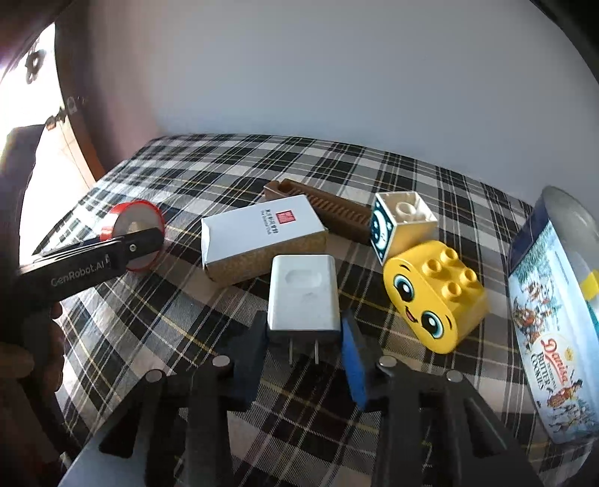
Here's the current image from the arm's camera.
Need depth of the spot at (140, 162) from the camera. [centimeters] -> ~31.8 cm
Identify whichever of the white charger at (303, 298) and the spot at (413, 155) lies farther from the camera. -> The spot at (413, 155)
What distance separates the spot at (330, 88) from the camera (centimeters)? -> ~23.6 cm
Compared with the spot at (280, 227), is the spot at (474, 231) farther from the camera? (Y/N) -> Y
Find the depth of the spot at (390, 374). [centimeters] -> ~6.9 cm
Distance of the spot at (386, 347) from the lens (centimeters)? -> ~11.4 cm
